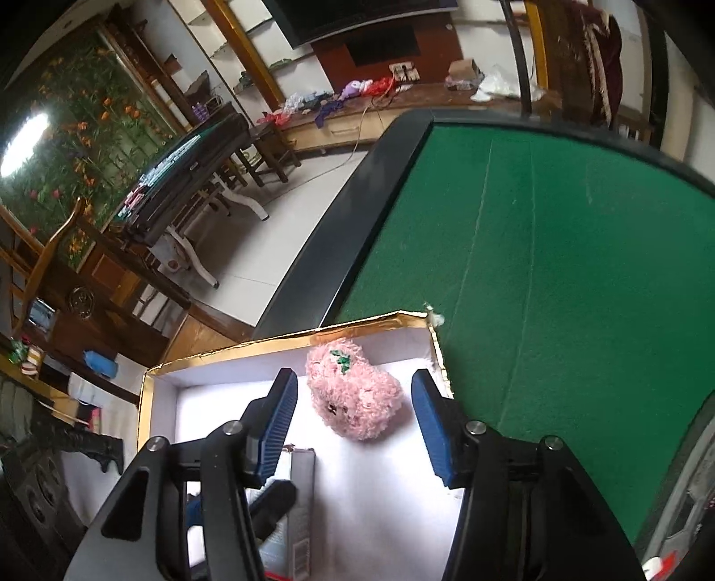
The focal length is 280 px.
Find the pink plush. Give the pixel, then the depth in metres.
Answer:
(355,398), 0.135 metres

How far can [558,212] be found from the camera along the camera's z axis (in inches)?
7.40

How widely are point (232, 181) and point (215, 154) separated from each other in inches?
47.62

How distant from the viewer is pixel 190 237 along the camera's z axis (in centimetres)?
218.6

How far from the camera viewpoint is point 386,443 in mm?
147

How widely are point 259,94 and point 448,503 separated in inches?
114.40

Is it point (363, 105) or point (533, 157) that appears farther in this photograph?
point (363, 105)

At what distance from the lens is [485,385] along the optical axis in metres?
0.152

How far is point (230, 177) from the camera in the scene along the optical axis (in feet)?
7.354

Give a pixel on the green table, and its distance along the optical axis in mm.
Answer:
(559, 250), 173 mm

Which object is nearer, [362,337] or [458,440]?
[458,440]

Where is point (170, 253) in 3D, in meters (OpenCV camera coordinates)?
(-1.419, -0.383, 1.775)

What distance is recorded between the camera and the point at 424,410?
0.307 feet

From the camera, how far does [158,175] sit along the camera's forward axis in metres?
1.075

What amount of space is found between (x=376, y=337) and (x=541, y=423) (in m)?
0.116

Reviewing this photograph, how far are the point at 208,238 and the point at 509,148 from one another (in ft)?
7.398

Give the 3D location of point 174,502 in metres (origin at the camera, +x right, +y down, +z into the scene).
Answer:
(-0.049, 0.055, 0.048)

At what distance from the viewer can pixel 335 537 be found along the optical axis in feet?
0.403

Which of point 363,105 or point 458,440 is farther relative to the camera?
point 363,105
